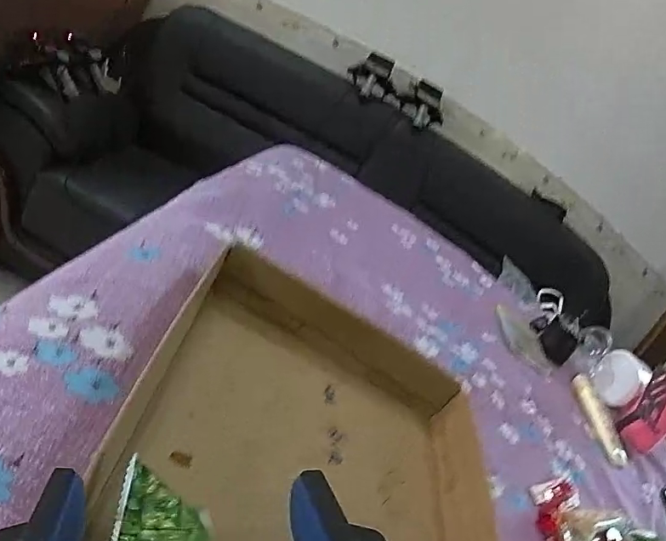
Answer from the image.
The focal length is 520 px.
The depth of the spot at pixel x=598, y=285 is 68.2 inches.
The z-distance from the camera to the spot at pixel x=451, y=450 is 13.5 inches.
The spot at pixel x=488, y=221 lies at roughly 65.3 inches from the camera.
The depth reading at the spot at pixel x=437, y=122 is 67.1 inches.
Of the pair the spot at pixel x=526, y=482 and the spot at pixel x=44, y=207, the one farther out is the spot at pixel x=44, y=207.
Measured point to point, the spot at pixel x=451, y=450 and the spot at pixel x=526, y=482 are 4.7 inches apart.
